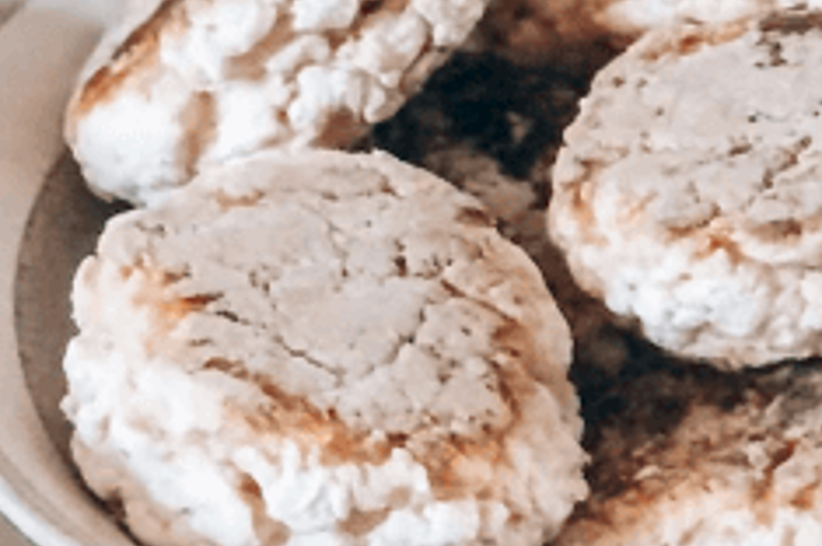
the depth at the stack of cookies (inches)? 17.0
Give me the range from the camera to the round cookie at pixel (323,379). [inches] 16.9
